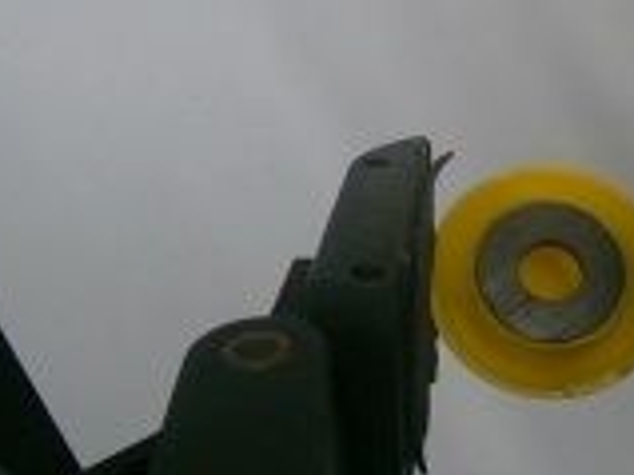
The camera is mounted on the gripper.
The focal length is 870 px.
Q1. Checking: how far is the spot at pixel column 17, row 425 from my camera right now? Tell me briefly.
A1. The depth is 28.9 cm.

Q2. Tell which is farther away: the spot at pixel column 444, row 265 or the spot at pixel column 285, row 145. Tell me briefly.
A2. The spot at pixel column 285, row 145, it's more distant.

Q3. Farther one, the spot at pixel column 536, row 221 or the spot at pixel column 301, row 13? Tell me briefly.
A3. Probably the spot at pixel column 301, row 13.

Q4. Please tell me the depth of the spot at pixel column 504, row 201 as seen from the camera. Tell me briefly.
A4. The depth is 8.6 cm.

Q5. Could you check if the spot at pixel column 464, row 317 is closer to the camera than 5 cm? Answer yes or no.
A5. No

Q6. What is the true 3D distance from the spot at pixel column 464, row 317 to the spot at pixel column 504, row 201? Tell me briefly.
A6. ~1.2 cm

